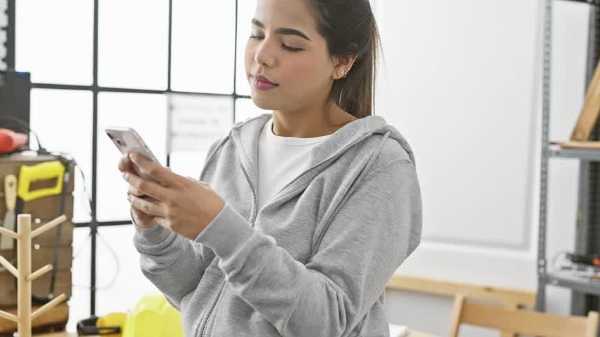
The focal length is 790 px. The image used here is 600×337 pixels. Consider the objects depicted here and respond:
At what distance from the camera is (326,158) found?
1089 mm

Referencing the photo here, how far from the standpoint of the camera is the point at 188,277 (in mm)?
1153

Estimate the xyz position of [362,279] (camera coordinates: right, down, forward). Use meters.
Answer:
(0.08, 0.14, 0.99)

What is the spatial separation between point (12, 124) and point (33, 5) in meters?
0.69

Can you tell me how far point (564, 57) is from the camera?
3.36m

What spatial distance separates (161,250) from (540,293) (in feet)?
8.20

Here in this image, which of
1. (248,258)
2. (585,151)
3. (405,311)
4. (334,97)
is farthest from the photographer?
(405,311)

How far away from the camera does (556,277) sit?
3176mm

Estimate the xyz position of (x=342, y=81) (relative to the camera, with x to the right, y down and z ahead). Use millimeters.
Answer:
(65, -134, 1227)

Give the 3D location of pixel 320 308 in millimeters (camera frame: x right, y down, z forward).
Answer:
(25, 167, 937)

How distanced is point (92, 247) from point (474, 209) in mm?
1687

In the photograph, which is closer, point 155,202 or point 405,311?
point 155,202

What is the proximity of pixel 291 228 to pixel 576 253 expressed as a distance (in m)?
2.62

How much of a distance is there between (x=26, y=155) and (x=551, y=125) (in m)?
2.13

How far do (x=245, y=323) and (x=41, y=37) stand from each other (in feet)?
8.27

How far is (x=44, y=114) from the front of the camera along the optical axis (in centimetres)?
325

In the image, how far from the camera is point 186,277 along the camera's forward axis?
115 centimetres

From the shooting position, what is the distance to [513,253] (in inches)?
135

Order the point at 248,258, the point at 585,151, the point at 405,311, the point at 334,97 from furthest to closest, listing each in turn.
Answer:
the point at 405,311 > the point at 585,151 > the point at 334,97 > the point at 248,258

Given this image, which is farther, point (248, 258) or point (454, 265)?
point (454, 265)

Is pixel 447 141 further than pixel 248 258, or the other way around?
pixel 447 141

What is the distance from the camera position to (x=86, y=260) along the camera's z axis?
3.39 meters

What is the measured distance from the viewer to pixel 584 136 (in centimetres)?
314
